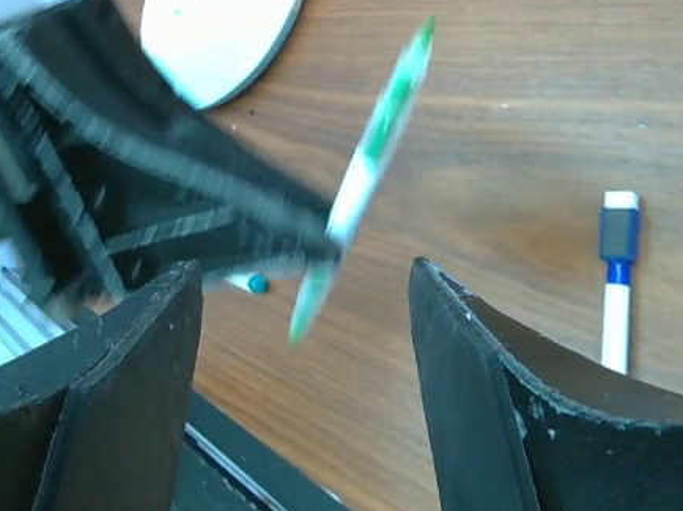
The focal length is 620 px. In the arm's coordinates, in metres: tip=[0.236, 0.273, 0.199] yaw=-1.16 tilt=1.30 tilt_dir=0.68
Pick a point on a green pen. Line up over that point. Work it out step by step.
Green pen: at (392, 112)
Where the gripper would land: (589, 331)
Error right in the picture ~ 0.012 m, after correcting for the viewing angle (in raw pixels, the point is left of the landing spot)
Error up in the picture ~ 0.047 m
Picture right, in the arm's axes = (cos(yaw), sin(yaw)) = (cos(-1.16), sin(-1.16)) = (0.399, -0.917)
Picture up, in the arm's axes = (-sin(yaw), cos(yaw)) = (0.917, 0.399)
Move = error right * picture right + error up * picture up = 0.012 * (0.399, -0.917) + 0.047 * (0.917, 0.399) = (0.048, 0.008) m
Target = tip + move = (0.236, 0.273) + (0.048, 0.008) = (0.284, 0.281) m
Distance to move = sqrt(0.048**2 + 0.008**2) = 0.049 m
Lined up before moving (within 0.02 m)? 0.049 >= 0.02, so no
